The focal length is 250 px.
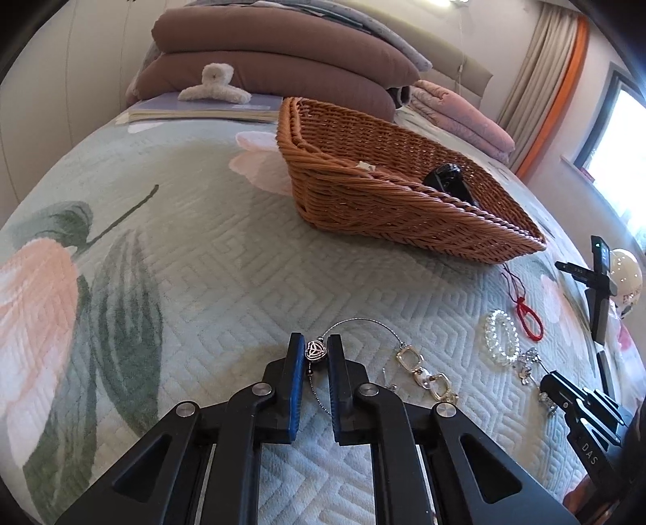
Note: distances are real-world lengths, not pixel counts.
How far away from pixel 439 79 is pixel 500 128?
584mm

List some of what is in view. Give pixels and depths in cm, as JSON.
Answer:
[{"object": "bed", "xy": [194, 258], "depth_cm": 13.9}]

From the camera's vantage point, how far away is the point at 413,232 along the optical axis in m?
0.173

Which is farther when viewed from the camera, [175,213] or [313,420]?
[175,213]

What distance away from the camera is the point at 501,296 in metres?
0.204

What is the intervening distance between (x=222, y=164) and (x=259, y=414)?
0.730 feet

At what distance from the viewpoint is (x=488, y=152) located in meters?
1.033

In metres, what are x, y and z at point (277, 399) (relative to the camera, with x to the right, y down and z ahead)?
(-0.013, 0.040, 0.073)

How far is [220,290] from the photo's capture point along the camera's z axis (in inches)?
5.17

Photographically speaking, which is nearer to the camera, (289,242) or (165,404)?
(165,404)

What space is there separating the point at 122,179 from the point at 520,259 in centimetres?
49.9

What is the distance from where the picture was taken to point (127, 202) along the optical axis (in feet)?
0.499

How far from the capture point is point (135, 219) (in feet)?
0.474

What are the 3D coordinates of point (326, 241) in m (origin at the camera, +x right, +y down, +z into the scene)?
(0.006, -0.025, 0.177)

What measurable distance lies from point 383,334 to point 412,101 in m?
1.560

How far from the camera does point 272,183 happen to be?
207 mm

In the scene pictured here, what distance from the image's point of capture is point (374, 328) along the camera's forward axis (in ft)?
0.466

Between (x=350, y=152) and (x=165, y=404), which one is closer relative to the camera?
(x=165, y=404)
